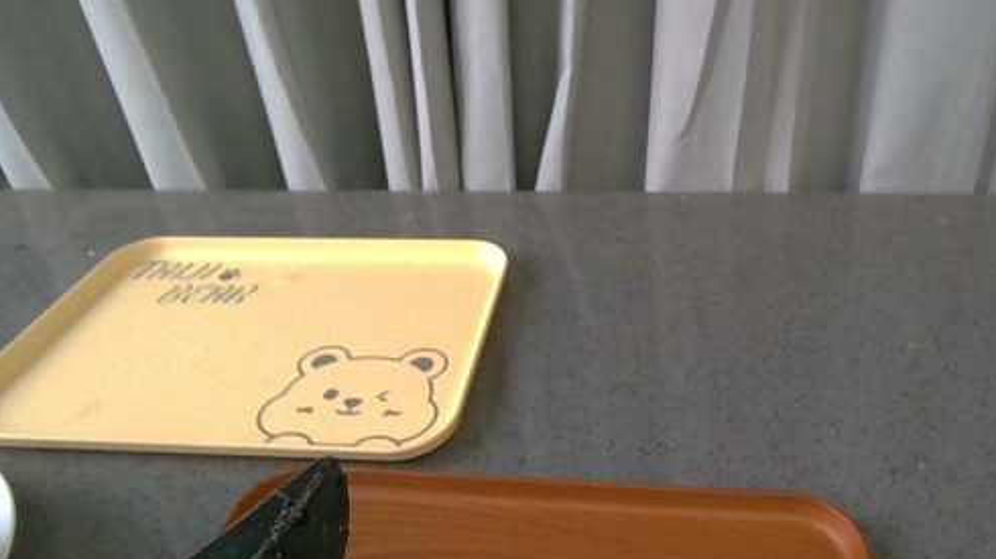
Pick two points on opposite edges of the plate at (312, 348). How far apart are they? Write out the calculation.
Physical size ≈ 31.0 cm
Edge pixels: (11, 344), (481, 350)
Size in pixels = sqrt((481 - 11)^2 + (350 - 344)^2) = 470 px
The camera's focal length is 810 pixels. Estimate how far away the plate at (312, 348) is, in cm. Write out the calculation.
Depth = focal length * physical size / size in pixels = 810 * 31.0 / 470 = 53.4 cm
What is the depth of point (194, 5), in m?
0.675
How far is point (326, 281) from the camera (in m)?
0.598
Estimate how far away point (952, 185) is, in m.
0.679
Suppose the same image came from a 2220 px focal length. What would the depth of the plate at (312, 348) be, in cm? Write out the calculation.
Depth = focal length * physical size / size in pixels = 2220 * 31.0 / 470 = 146.4 cm
